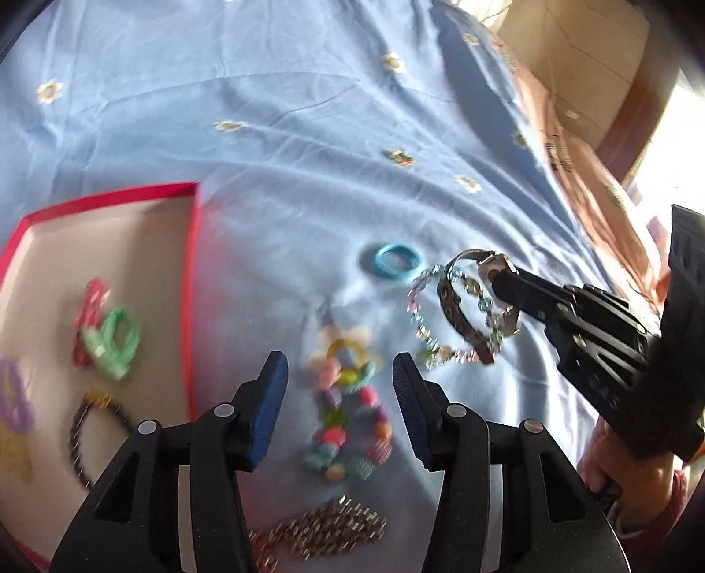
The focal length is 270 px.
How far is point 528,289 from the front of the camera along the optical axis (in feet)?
0.40

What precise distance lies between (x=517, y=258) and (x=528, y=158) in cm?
36.2

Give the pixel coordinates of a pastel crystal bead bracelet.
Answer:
(422, 326)

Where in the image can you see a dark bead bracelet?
[83, 436]

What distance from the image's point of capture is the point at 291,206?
22.0cm

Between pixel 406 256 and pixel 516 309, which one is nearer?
pixel 516 309

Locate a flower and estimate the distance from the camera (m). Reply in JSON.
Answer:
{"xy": [343, 353], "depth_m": 0.163}

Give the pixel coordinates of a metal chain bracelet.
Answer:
[326, 531]

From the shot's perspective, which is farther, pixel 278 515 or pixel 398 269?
pixel 398 269

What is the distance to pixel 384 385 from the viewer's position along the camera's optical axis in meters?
0.15

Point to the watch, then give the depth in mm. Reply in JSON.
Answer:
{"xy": [495, 264], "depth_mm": 134}

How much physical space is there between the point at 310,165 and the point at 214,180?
0.10 m

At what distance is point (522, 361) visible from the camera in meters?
0.18

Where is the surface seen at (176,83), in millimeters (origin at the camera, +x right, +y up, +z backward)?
(-237, 298, -253)

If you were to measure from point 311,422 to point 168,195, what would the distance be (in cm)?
20.2

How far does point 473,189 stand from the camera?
336 mm

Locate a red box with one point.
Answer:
(191,282)

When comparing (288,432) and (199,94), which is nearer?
(288,432)

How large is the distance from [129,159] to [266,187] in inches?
6.91

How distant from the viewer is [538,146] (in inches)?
18.14

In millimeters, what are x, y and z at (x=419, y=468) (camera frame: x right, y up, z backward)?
(43, -97, -121)

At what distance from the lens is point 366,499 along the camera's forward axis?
0.358ft

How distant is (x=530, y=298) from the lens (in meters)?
0.12
